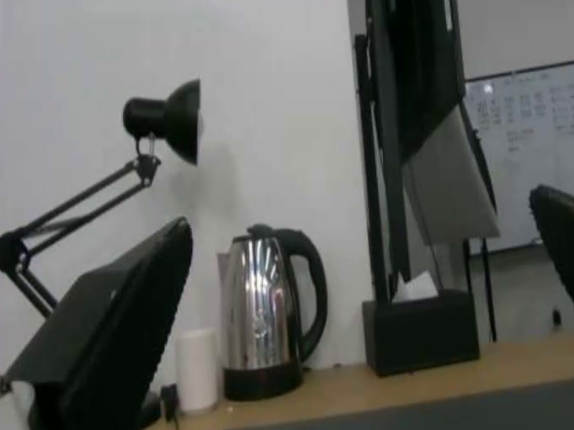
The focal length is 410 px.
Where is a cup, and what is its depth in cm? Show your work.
Position in the image: (197, 349)
Edges: (177, 372), (219, 370)
Apparent span = √((219 - 177)² + (372 - 370)²) = 42 px
Physical span ≈ 7.1 cm
Depth = focal length × physical span / apparent span = 410 × 7.1 / 42 = 69.3 cm
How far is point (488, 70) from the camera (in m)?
2.897
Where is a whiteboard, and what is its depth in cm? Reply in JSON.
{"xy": [531, 116], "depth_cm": 271.6}
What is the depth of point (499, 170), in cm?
270.5
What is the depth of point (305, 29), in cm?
94.2
